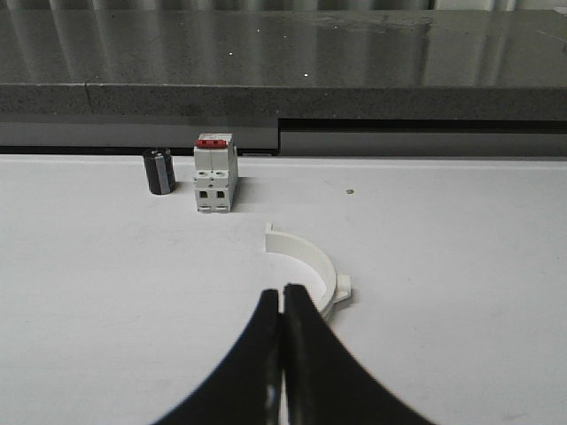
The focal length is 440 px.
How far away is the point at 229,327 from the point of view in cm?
32.7

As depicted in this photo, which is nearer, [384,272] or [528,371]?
[528,371]

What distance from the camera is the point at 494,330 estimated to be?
32.2cm

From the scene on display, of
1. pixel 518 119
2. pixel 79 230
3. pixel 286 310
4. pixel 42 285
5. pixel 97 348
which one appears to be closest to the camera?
pixel 286 310

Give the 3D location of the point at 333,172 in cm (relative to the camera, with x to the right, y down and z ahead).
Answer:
(6.5, -3.7, 53.5)

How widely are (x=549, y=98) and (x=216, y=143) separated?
381 millimetres

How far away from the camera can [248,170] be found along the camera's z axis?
54.1cm

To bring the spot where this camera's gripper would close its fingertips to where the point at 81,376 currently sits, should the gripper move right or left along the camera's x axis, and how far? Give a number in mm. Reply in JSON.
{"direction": "left", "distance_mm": 135}

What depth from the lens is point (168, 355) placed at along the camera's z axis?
30.6 centimetres

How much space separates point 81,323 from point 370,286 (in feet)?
0.75

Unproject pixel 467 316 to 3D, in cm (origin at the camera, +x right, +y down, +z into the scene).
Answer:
(14.2, 8.7, 33.3)

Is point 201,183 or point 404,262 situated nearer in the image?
point 404,262

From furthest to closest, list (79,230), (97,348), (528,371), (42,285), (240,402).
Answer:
1. (79,230)
2. (42,285)
3. (97,348)
4. (528,371)
5. (240,402)

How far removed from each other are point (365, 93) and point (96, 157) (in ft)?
1.16

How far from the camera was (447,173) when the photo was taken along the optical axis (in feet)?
1.74

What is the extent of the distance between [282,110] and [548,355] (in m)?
0.36

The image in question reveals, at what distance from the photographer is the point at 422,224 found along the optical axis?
1.441 ft

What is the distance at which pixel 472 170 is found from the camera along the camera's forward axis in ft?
1.76

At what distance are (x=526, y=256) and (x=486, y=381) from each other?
156 millimetres

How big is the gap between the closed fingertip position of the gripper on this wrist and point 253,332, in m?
0.03

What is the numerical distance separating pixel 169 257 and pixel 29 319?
0.382 feet

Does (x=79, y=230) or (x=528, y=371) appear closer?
(x=528, y=371)

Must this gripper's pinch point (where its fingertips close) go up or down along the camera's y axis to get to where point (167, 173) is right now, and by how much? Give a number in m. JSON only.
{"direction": "up", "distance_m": 0.064}

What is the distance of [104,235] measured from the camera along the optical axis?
16.85 inches

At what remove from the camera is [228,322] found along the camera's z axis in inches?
13.04

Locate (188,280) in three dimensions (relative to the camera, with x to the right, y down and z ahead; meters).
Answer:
(-0.079, 0.066, 0.372)

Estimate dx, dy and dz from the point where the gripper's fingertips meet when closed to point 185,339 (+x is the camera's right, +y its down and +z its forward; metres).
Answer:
(-0.072, 0.068, 0.201)
